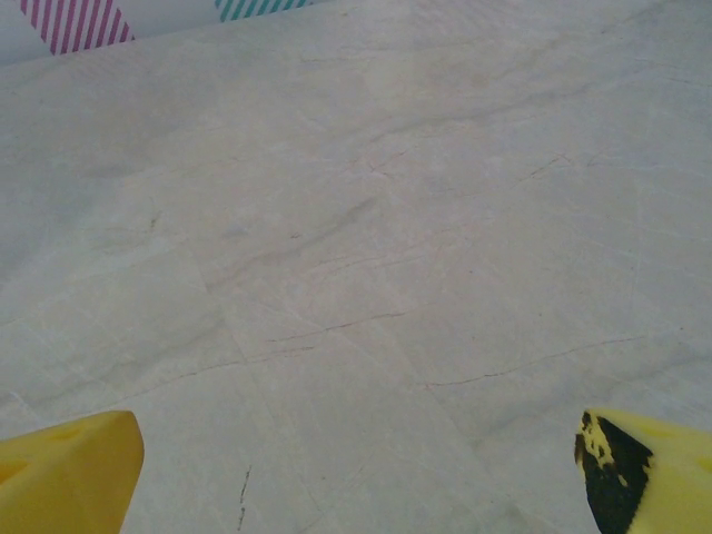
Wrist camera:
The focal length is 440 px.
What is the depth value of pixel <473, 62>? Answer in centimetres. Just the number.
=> 28.5
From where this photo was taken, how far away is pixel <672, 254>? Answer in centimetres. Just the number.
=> 18.2
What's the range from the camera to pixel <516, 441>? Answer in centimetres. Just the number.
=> 15.0
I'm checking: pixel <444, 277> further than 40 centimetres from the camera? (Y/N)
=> N
